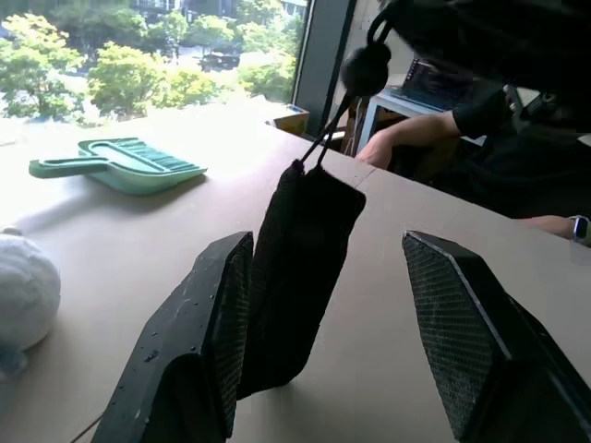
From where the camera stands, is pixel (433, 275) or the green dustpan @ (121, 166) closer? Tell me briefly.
Should be pixel (433, 275).
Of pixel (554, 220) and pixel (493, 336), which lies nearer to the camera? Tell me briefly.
Going with pixel (493, 336).
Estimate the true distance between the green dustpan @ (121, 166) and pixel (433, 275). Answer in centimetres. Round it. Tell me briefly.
I get 51 centimetres.
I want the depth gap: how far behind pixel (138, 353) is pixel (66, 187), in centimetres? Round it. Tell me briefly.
Depth difference is 43 centimetres.
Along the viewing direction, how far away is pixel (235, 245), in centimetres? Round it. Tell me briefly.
It's about 9 centimetres away.
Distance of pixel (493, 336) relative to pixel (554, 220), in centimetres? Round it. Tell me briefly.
Around 89 centimetres, point to point.
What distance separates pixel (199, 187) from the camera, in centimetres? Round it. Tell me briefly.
Around 56 centimetres.
